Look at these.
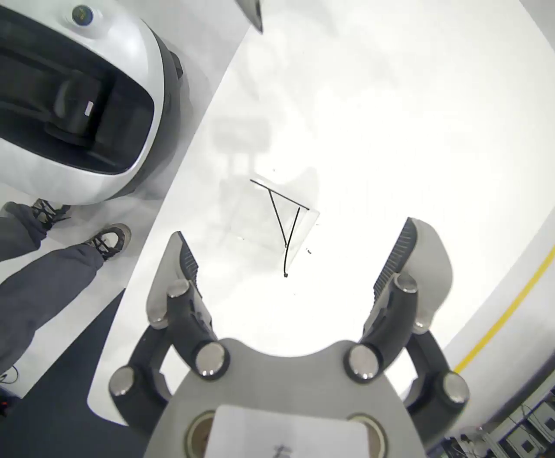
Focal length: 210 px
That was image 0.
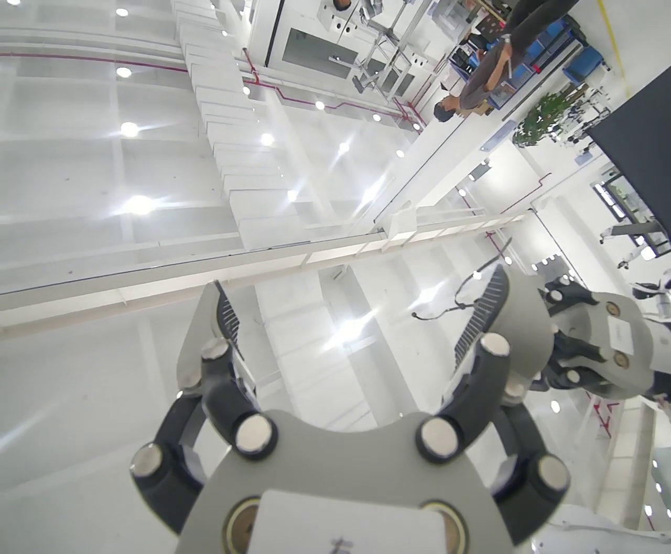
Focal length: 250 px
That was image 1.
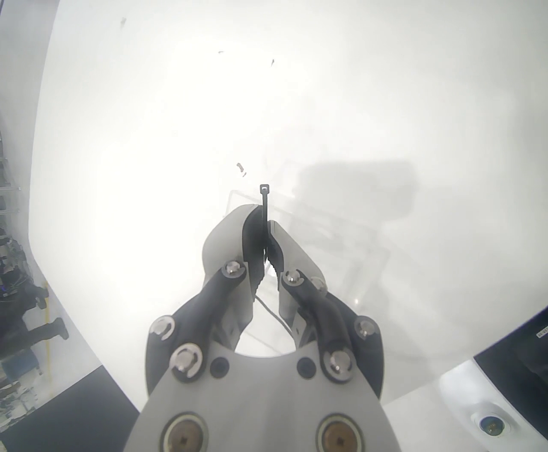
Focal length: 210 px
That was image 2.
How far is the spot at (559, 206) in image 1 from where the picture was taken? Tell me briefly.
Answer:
It's 947.7 cm away.
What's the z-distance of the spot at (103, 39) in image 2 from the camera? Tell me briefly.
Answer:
20.9 cm, roughly.
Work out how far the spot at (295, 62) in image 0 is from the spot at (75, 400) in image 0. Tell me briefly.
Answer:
Estimated: 99.9 cm.
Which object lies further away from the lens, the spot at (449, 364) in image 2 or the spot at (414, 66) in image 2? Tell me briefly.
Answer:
I'd go with the spot at (449, 364) in image 2.
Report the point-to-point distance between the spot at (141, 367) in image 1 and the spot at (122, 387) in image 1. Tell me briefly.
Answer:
Roughly 36.4 cm.
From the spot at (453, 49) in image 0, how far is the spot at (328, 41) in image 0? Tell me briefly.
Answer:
It's about 17.2 cm.
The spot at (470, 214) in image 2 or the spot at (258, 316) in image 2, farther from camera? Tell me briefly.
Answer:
I'd go with the spot at (258, 316) in image 2.
